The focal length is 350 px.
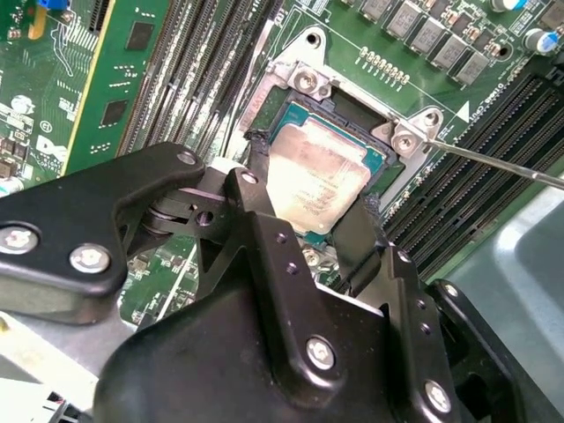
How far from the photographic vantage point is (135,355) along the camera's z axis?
5.3cm

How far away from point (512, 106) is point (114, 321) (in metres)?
0.150

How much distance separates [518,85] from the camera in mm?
128

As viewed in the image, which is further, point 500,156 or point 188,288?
point 188,288

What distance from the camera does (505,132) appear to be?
13.9cm

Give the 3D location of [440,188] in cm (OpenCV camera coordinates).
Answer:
(7.0, -0.9, 15.2)

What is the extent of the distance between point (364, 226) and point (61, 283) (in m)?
0.104

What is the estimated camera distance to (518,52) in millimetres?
125

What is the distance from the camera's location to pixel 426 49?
0.123 metres

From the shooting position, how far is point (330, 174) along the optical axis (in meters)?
0.145

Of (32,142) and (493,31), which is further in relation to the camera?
(32,142)

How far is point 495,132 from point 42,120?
0.624 feet

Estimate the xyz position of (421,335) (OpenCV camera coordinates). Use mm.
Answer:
(33, 30, 82)

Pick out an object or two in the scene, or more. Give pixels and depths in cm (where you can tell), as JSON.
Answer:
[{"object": "cpu", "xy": [313, 181], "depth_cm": 14.7}, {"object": "thin locking lever", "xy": [502, 162]}]

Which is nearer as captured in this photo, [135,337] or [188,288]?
[135,337]

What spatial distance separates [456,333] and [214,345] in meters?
0.078

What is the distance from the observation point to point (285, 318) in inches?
2.55

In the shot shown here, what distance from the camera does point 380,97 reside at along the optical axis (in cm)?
13.5
